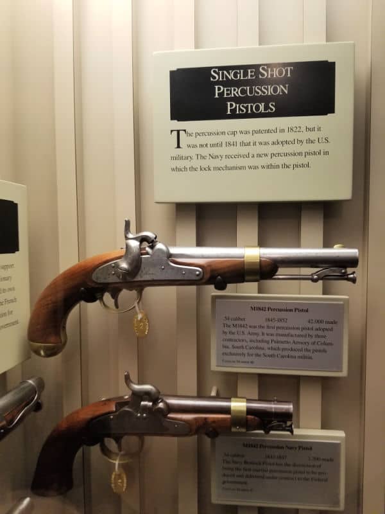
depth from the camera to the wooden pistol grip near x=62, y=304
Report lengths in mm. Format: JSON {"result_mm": 631}
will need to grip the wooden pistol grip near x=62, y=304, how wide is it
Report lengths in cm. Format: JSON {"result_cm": 3.7}
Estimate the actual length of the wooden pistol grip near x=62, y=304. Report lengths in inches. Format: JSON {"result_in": 5.8}
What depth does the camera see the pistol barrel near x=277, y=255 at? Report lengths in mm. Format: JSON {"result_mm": 608}
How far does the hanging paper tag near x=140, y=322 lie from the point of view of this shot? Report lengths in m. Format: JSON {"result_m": 0.629}
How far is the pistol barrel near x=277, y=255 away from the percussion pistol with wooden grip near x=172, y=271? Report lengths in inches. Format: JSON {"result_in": 4.5}
